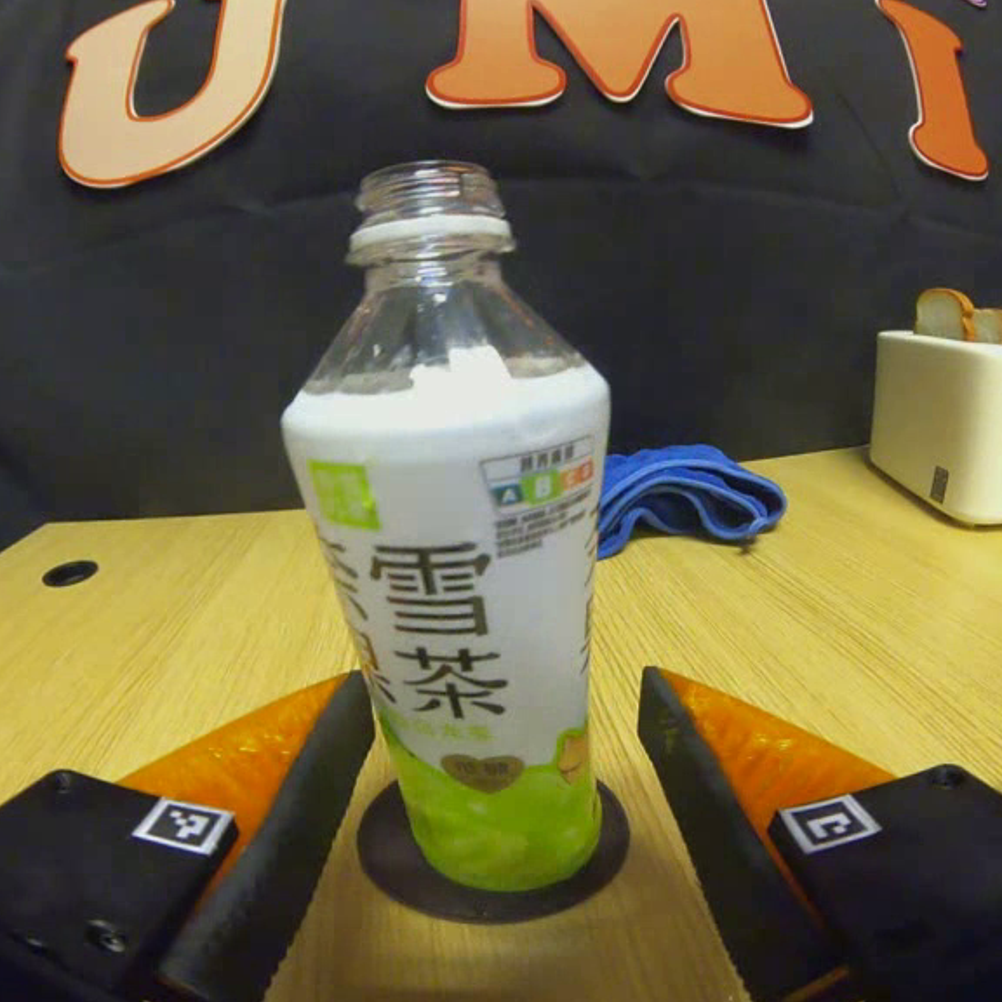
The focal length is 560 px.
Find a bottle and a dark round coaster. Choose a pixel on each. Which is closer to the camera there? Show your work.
Bottle: at (451, 409), depth ≈ 7.9 cm
Dark round coaster: at (397, 865), depth ≈ 11.9 cm
Compare the depths: 7.9 < 11.9
Answer: bottle
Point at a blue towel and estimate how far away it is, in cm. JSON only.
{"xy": [675, 487], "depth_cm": 34.8}
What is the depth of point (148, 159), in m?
0.350
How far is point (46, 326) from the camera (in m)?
0.383
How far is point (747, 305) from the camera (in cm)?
43.6
